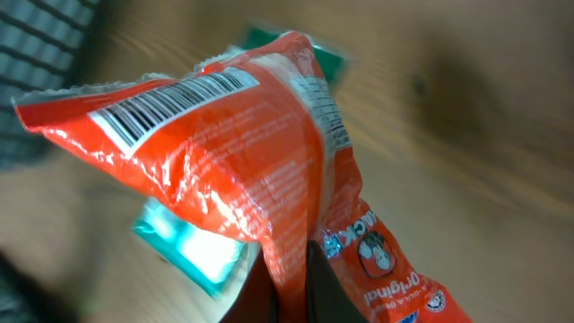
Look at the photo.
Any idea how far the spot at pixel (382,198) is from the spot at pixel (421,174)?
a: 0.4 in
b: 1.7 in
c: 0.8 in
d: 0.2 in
b
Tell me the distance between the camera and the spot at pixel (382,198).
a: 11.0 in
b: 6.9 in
a
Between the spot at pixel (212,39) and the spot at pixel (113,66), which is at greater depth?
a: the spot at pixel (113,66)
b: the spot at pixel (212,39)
a
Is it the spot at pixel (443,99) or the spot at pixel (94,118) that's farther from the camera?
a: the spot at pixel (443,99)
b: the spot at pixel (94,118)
a
